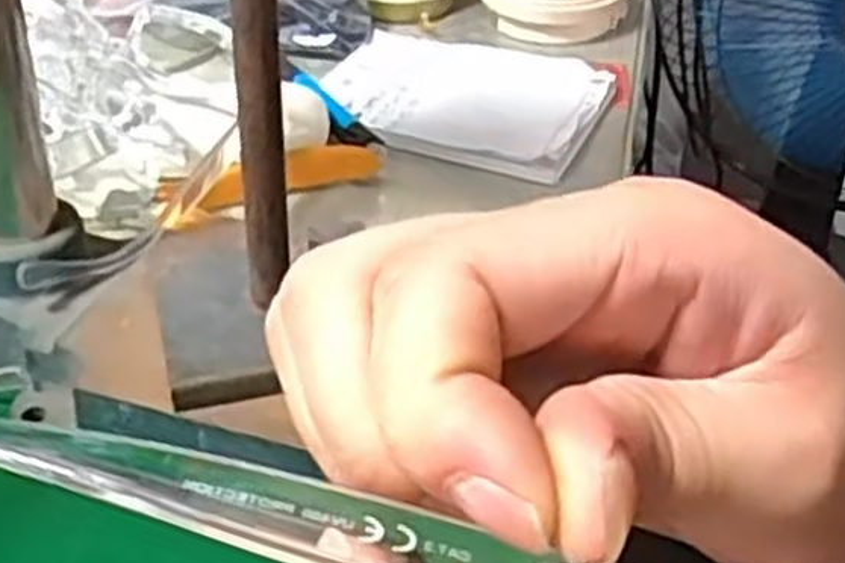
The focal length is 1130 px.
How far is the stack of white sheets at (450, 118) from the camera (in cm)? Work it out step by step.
Edge pixels: (335, 66), (593, 130)
True span ≈ 13.9 cm
Span in the image = √((593 - 335)² + (130 - 66)²) = 266 px
Distance = focal length · true span / span in the image = 1130 · 13.9 / 266 = 59.0 cm
